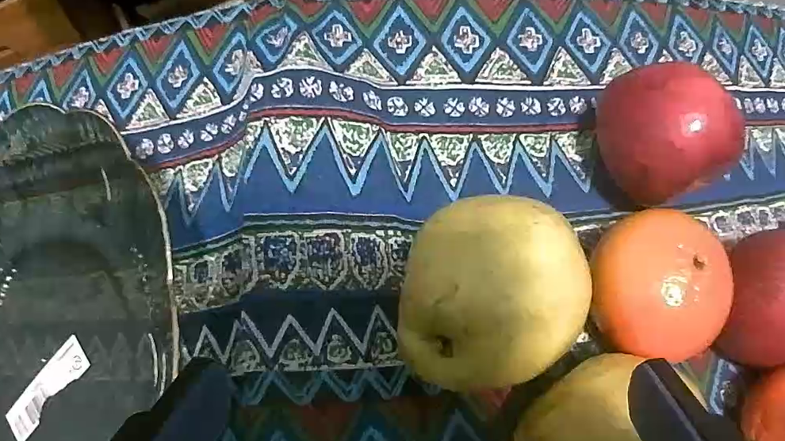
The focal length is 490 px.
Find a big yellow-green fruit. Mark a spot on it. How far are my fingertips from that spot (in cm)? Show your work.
Where the fingertips would meet: at (425, 347), depth ≈ 13.1 cm
Big yellow-green fruit: at (498, 285), depth ≈ 14.2 cm
Ahead = object depth − fingertip depth = 14.2 − 13.1 = 1.1 cm
Right of the fingertips ≈ 2.1 cm
Down from the fingertips ≈ -1.6 cm
Total distance = √(ahead² + right² + down²) = √(1.1² + 2.1² + (-1.6)²) = 2.9 cm
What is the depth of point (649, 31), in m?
0.26
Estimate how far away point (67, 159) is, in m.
0.22
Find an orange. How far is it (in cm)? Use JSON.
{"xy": [660, 271], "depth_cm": 16.8}
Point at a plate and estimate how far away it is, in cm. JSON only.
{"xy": [40, 241], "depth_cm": 21.0}
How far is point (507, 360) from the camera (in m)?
0.14
